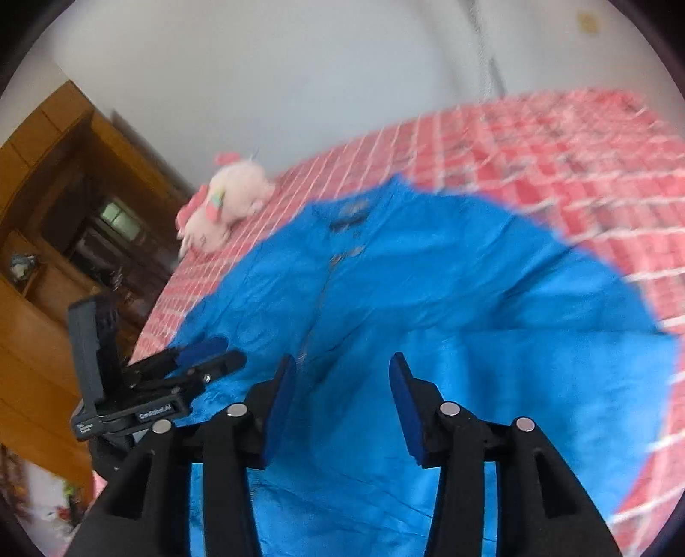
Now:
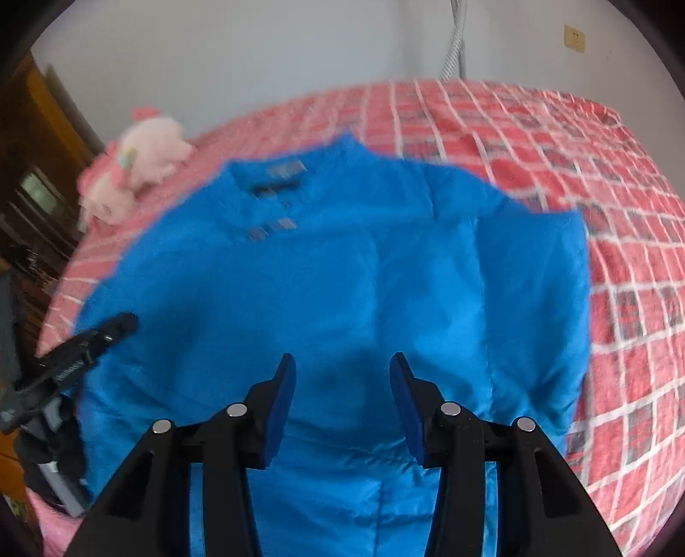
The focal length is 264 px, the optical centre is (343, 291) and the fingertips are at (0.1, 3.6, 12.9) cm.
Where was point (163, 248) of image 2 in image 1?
[258, 270]
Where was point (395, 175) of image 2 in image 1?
[436, 207]
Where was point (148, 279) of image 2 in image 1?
[247, 295]
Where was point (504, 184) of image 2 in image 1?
[523, 200]
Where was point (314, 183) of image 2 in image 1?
[375, 217]
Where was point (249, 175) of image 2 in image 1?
[326, 214]
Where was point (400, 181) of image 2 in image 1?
[439, 211]
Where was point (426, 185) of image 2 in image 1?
[459, 213]
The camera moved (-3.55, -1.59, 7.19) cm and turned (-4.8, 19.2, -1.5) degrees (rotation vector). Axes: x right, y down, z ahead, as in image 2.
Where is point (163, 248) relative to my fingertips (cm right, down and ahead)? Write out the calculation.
In image 1: (258, 270)
Lens distortion: too large to triangulate
Depth by eye ≈ 25.0 cm
Right of the camera ≈ -20.8 cm
Down from the camera ≈ -5.0 cm
From the fingertips = (right, down, depth) - fingertips = (-20.8, -5.0, 25.0) - (0.1, 3.6, 12.9) = (-20.9, -8.6, 12.1) cm
If I closed now, would that point be between the fingertips? no
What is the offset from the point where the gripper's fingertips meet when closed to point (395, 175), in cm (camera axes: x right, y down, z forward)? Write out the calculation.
In image 1: (436, 207)
Lens distortion: too large to triangulate
Depth by eye ≈ 20.8 cm
Right of the camera ≈ 4.5 cm
Down from the camera ≈ -10.0 cm
From the fingertips = (right, down, depth) - fingertips = (4.5, -10.0, 20.8) - (0.1, 3.6, 12.9) = (4.4, -13.6, 7.9) cm
If I closed now, would that point be between the fingertips? no
